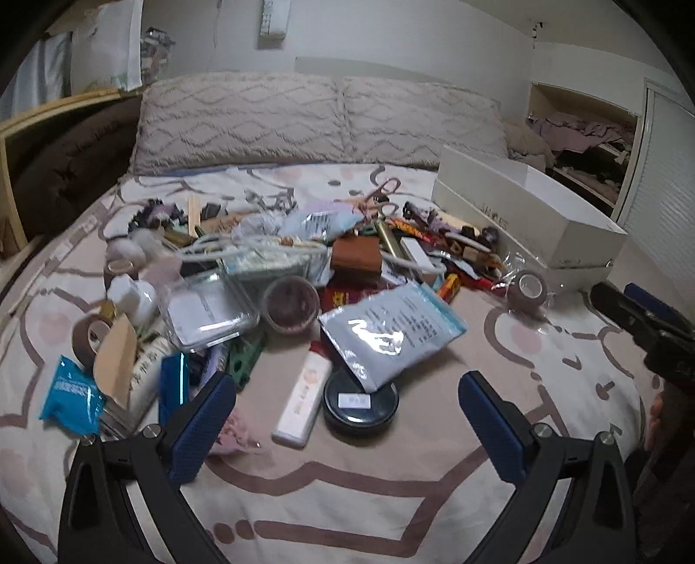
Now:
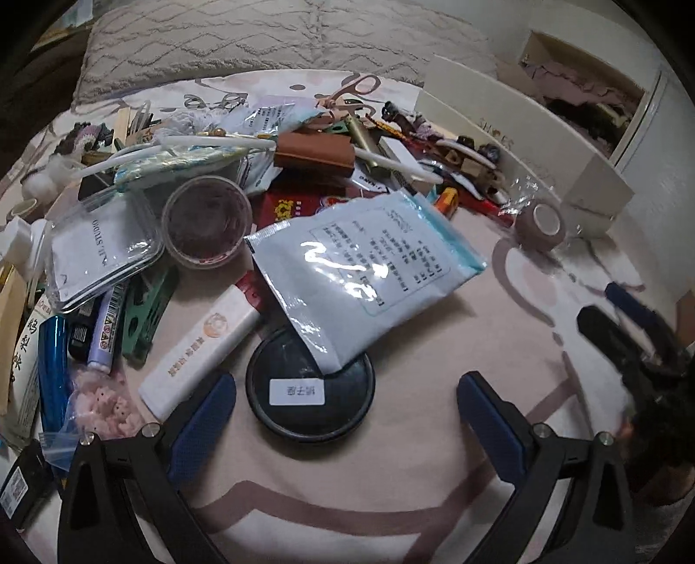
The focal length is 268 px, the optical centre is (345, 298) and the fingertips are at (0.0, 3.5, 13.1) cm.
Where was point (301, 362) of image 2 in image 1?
[354, 385]
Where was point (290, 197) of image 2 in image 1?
[341, 289]
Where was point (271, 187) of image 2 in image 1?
[329, 283]
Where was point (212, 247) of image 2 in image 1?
[290, 319]
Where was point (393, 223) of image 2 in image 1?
[406, 306]
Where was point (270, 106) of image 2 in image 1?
[319, 213]
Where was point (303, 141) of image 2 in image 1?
[348, 249]
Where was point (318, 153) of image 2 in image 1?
[361, 262]
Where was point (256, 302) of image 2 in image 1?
[327, 356]
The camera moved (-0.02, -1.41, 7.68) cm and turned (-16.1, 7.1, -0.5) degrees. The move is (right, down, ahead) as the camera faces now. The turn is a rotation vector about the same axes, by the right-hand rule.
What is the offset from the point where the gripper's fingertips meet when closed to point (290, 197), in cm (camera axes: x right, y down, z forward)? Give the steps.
Same point in image 1: (341, 289)
Lens distortion: too large to triangulate
Depth by eye: about 13.3 cm
Right of the camera: about -2.9 cm
Down from the camera: about -5.4 cm
Offset = (right, down, depth) - fingertips = (-2.9, -5.4, 13.3) - (0.0, 3.5, 13.1) = (-2.9, -8.9, 0.2) cm
Is that point where the fingertips would close? no
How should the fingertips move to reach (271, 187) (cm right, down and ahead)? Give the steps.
Same point in image 1: (329, 283)
Lens distortion: too large to triangulate
Depth by eye: about 13.4 cm
Right of the camera: about -4.0 cm
Down from the camera: about -6.1 cm
Offset = (right, down, depth) - fingertips = (-4.0, -6.1, 13.4) - (0.0, 3.5, 13.1) = (-4.0, -9.6, 0.3) cm
Is that point where the fingertips would close? no
